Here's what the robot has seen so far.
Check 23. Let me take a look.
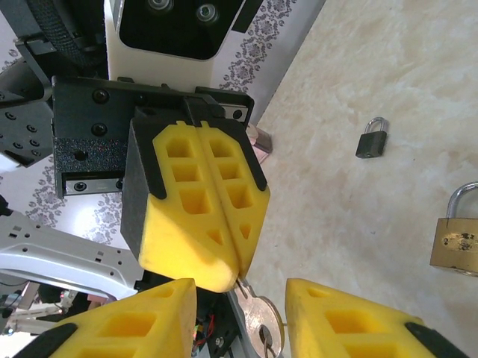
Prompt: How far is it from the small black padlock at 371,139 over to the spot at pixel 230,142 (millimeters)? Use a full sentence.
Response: The real-world distance between the small black padlock at 371,139 and the spot at pixel 230,142 is approximately 265 millimetres.

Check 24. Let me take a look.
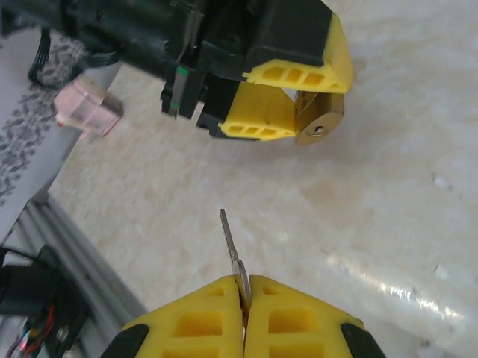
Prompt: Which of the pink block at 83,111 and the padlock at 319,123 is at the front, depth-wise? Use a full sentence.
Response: Between the pink block at 83,111 and the padlock at 319,123, the one that comes first in depth is the padlock.

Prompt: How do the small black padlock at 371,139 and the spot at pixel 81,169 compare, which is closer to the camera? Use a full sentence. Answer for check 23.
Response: In the comparison between the small black padlock at 371,139 and the spot at pixel 81,169, the closer to the camera is the spot at pixel 81,169.

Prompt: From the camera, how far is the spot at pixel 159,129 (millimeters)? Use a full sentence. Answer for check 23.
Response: The camera is separated from the spot at pixel 159,129 by 115 millimetres.

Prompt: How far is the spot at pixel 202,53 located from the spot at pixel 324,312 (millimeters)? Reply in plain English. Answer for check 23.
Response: Straight-line distance, the spot at pixel 202,53 to the spot at pixel 324,312: 111 millimetres.

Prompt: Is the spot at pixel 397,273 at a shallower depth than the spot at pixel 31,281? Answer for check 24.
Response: Yes.

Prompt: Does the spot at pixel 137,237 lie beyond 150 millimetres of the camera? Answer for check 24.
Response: Yes.

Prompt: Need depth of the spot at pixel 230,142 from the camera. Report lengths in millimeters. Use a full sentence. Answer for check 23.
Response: From where the picture was taken, the spot at pixel 230,142 is about 128 millimetres away.

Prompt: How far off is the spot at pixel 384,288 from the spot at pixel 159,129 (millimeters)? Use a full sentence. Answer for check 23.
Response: The spot at pixel 384,288 lies at a distance from the spot at pixel 159,129 of about 252 millimetres.

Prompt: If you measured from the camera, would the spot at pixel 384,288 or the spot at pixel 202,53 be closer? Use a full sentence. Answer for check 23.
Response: Of the spot at pixel 384,288 and the spot at pixel 202,53, the lower depth value goes to the spot at pixel 202,53.

